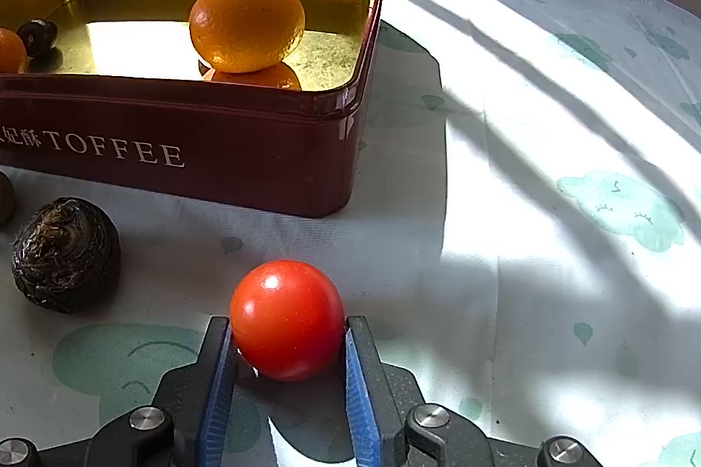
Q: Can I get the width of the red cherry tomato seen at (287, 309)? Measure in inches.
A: The span of the red cherry tomato seen at (287, 309) from edge to edge is 1.1in.
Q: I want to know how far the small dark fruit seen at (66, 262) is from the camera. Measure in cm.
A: The small dark fruit seen at (66, 262) lies at roughly 12.3cm from the camera.
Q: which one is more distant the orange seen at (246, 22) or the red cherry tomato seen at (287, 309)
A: Of the orange seen at (246, 22) and the red cherry tomato seen at (287, 309), the more distant from the viewpoint is the orange.
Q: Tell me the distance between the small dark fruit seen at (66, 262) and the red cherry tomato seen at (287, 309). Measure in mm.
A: The distance separating the small dark fruit seen at (66, 262) and the red cherry tomato seen at (287, 309) is roughly 68mm.
